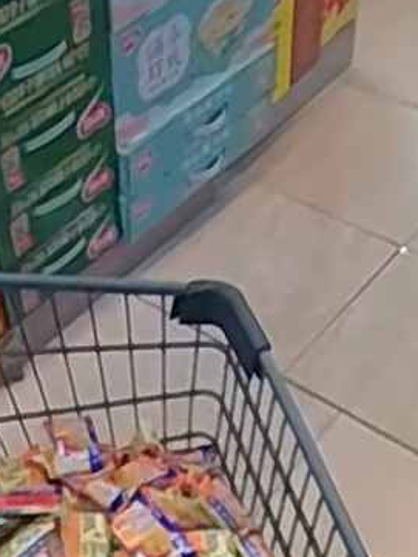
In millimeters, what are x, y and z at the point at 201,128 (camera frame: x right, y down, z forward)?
(-14, -271, 1771)

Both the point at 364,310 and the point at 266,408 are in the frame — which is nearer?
the point at 266,408

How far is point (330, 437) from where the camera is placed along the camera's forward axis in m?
1.566

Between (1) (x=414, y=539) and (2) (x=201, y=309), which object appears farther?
(1) (x=414, y=539)

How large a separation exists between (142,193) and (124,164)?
0.082m

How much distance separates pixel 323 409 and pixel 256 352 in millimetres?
818

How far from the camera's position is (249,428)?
87.7cm

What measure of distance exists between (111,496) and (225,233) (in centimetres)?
109.2

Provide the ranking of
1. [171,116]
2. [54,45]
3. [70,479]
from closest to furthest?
[70,479] < [54,45] < [171,116]

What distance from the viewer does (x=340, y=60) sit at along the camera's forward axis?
2408 millimetres

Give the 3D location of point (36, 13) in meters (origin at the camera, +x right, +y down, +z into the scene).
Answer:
(-0.233, -0.359, 1.301)

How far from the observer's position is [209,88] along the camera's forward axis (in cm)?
176.7

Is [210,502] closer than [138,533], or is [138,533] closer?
[138,533]

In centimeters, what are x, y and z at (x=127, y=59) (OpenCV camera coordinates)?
(-12.9, -34.6, 153.4)

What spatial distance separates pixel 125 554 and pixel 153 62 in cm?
100.1

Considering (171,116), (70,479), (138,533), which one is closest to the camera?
(138,533)

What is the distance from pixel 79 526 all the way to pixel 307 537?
0.183m

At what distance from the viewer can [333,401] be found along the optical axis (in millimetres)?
1639

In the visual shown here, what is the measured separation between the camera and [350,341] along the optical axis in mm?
1752

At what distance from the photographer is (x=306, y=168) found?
7.160 ft

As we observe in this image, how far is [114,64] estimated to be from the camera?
1.503 metres

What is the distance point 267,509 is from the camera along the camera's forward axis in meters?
0.837

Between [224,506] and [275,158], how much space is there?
1376 mm
